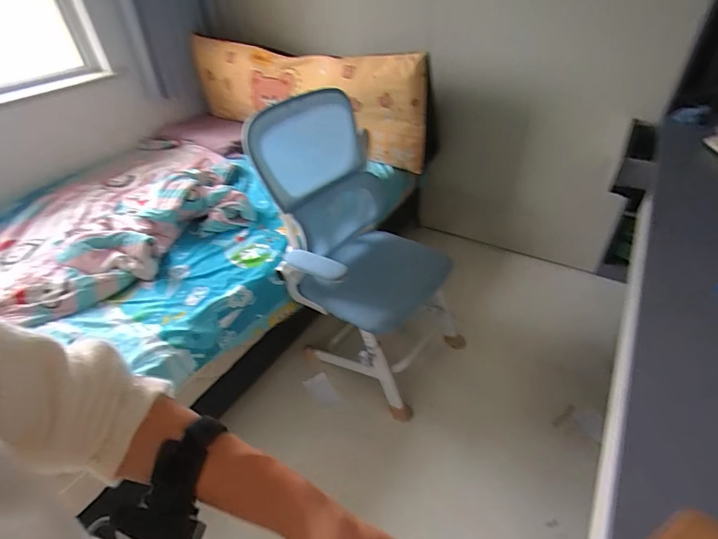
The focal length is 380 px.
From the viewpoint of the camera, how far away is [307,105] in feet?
4.120

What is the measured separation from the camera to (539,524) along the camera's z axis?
1.146 metres

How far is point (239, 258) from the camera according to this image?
1383 millimetres

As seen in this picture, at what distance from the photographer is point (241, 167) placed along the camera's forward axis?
1.929 meters

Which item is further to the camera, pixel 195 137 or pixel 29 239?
pixel 195 137

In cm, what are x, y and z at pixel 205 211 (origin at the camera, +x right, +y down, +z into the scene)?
(-60.9, -23.2, 152.8)

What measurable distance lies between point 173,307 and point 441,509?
3.556ft

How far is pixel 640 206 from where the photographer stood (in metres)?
1.294

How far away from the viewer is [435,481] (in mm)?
1331

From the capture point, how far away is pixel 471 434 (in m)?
1.414

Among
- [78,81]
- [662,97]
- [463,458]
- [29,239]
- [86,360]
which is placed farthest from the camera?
[78,81]

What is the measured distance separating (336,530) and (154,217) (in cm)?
140.7

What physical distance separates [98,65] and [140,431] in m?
2.330

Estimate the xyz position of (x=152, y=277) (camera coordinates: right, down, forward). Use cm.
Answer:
(-69.9, 2.5, 130.1)

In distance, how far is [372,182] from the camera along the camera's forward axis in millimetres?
1493

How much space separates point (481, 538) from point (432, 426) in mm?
382

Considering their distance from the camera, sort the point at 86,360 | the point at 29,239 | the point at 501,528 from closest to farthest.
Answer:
the point at 86,360 → the point at 501,528 → the point at 29,239

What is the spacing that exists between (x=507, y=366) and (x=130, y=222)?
1.567 metres

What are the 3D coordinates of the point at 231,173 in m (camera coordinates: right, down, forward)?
(-0.626, -0.473, 1.890)

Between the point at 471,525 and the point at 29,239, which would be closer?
the point at 471,525

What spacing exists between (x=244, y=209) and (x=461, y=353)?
3.542 feet

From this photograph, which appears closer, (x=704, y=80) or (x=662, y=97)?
(x=704, y=80)

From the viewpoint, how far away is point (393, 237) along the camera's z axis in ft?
5.162
